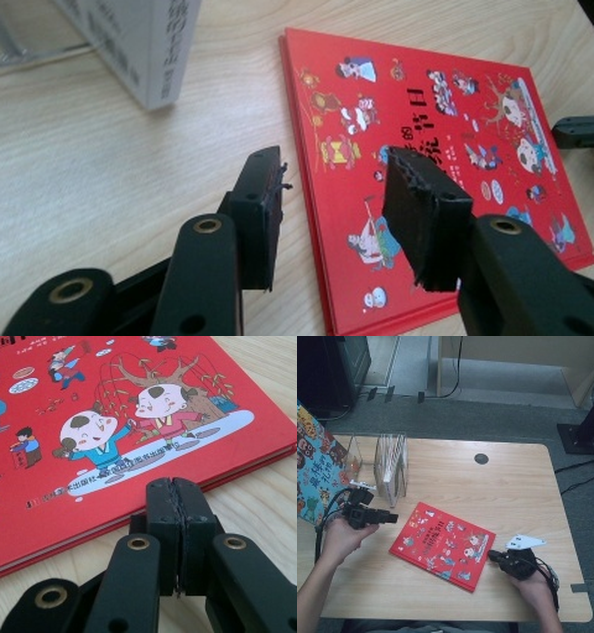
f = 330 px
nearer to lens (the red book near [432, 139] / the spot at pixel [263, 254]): spot at pixel [263, 254]
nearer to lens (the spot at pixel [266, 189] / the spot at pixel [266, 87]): spot at pixel [266, 189]
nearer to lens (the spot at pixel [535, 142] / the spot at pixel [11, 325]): spot at pixel [11, 325]
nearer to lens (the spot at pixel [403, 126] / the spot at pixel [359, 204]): spot at pixel [359, 204]
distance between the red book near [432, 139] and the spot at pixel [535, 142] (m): 0.116
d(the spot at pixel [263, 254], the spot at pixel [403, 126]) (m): 0.158
